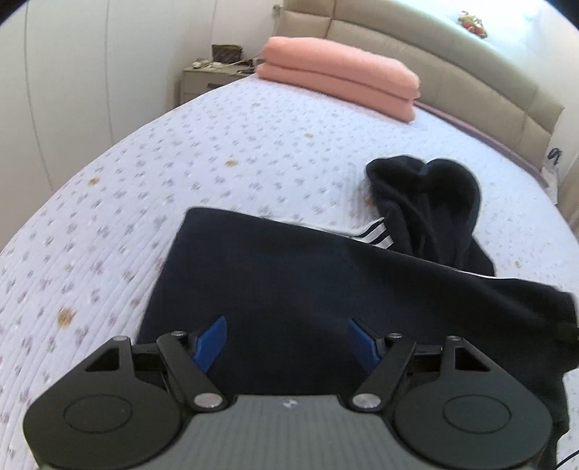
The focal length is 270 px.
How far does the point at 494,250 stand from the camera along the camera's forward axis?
43.1 cm

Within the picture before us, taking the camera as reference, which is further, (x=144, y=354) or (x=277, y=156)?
(x=277, y=156)

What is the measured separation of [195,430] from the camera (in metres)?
0.05

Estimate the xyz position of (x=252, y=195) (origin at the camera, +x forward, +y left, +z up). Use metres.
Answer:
(0.362, 0.055, 0.087)

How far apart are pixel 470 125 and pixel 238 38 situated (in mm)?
1576

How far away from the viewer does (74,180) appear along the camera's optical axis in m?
0.32

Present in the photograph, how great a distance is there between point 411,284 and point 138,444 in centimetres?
21.4

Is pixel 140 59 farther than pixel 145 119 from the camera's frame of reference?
No

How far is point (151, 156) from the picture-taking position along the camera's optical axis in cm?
38.7

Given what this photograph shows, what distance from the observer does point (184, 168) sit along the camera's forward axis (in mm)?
376

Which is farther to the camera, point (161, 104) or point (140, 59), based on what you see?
point (161, 104)

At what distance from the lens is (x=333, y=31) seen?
105.5cm

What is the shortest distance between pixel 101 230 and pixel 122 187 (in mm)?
94

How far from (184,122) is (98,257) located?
38.9cm

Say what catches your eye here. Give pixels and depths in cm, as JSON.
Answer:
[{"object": "beige headboard", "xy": [434, 61], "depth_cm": 101.8}, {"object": "nightstand", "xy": [206, 77], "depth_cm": 123.6}, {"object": "bed", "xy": [180, 152], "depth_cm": 40.4}]

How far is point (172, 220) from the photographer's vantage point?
298 millimetres

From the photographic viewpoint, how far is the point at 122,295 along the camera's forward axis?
217 millimetres

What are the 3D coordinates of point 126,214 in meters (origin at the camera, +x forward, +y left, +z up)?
(0.289, 0.210, 0.054)
